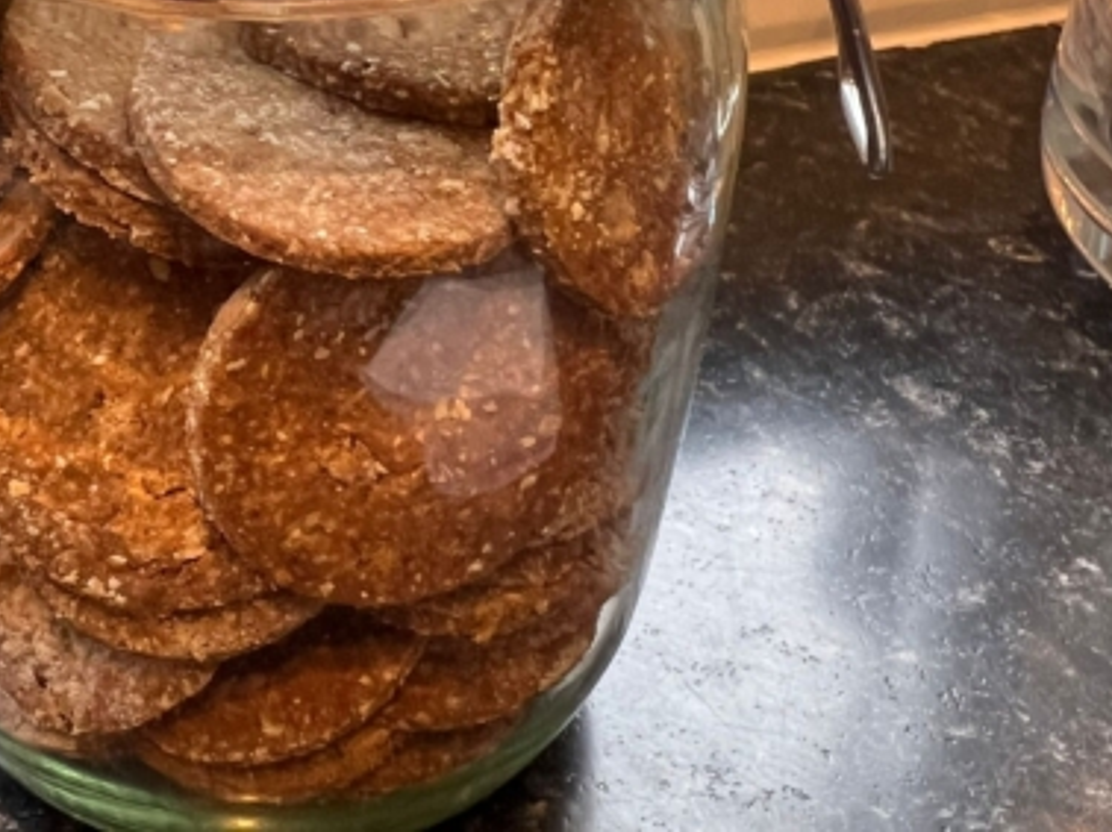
what depth is the brown biscuit located at (392, 427) at
Report lengths in m. Just the number. 0.314
Is the point at (507, 160) less than 0.7m from the camera? Yes
Now find how far the point at (422, 45) is from the brown biscuit located at (392, 427). Report lengths in m. Just the number. 0.045
Estimate depth: the point at (545, 395). Report lengths in m. Just the number. 0.321
the depth at the point at (422, 45) in m? Just the number. 0.318
the point at (325, 518) further than 0.6m from cam No
